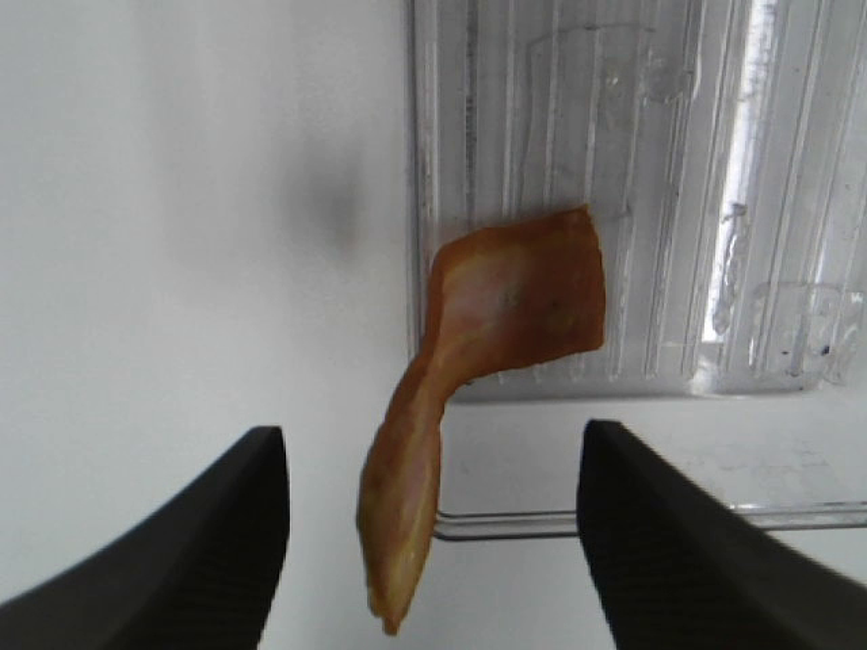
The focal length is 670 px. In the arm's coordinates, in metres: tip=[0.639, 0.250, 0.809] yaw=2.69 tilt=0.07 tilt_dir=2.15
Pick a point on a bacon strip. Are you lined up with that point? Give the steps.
Bacon strip: pixel (501, 312)
Going straight down, the gripper lands at: (428, 451)
Offset right in the image ≈ 0.026 m
Offset up in the image ≈ -0.001 m
Image right, in the arm's axes = (cos(yaw), sin(yaw)) = (cos(2.69), sin(2.69)) = (-0.900, 0.436)
Image up, in the arm's axes = (-sin(yaw), cos(yaw)) = (-0.436, -0.900)
Move = offset right * image right + offset up * image up = 0.026 * (-0.900, 0.436) + (-0.001) * (-0.436, -0.900) = (-0.023, 0.012) m
Target = tip + move = (0.639, 0.250) + (-0.023, 0.012) = (0.616, 0.262) m
Distance to move = sqrt((-0.023)^2 + 0.012^2) = 0.026 m
Lined up (within 0.02 m)? 0.026 >= 0.02, so no
